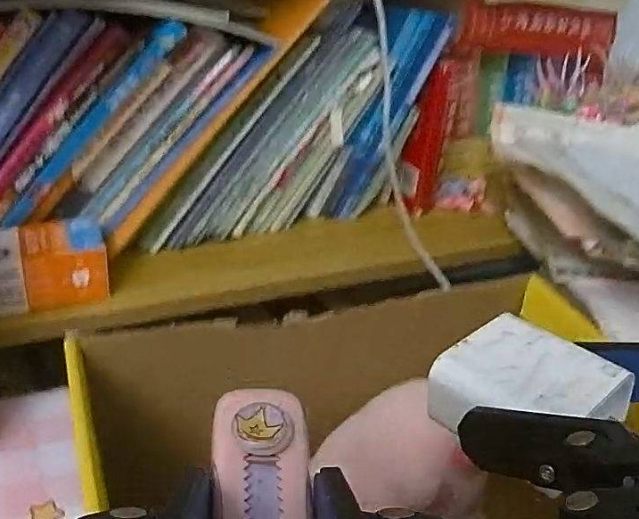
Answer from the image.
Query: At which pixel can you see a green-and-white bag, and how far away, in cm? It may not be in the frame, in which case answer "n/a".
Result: n/a
Query: Has the wooden bookshelf @ <125, 279> got more than 36 cm of space between it and the camera? Answer yes or no. It may not be in the frame, in which case answer "n/a".
Result: yes
Query: Do you have the pink utility knife in sight? Answer yes or no.
Result: yes
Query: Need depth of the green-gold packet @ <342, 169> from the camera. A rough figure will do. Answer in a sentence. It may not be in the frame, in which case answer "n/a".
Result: n/a
Query: Find a cardboard box. Give the pixel, then the depth in cm. It may not be in the frame, in which case answer "n/a".
Result: <178, 386>, 29 cm
